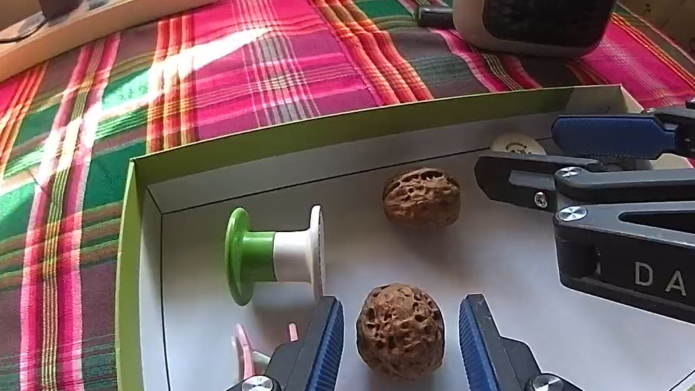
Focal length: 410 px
A vertical line sweeps across the photo from right to left. Which does it reach last, the green-and-white spool at (257, 257) or the walnut at (400, 322)?
the green-and-white spool
Horizontally speaking, is the green-and-white spool at (257, 257) between the walnut at (400, 322) and the left edge of the image?
yes
